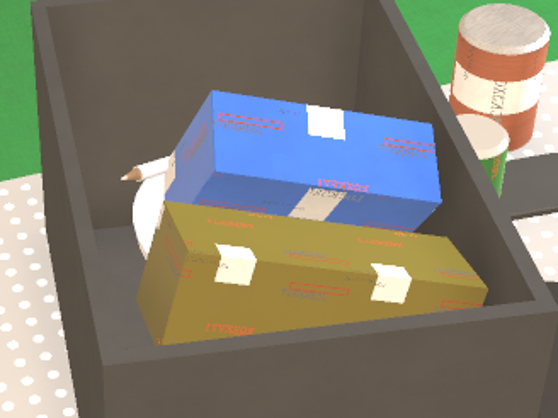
**Question:** Please determine how far apart the box at (290, 274) and the can at (501, 67) are. Report lengths in centimetres. Digits only.
**Answer:** 45.3

**Question:** Distance from camera to the spot at (230, 50) minus distance to the spot at (339, 320): what is it? Report lengths in centimetres. Digits only.
**Answer:** 24.0

**Question:** How far away from the viewer does the box at (290, 274) sit? Report lengths in centimetres. Digits only.
**Answer:** 94.5

**Question:** Could you figure out which of the spot at (28, 131) and the spot at (298, 99) is farther away?
**Answer:** spot at (28, 131)

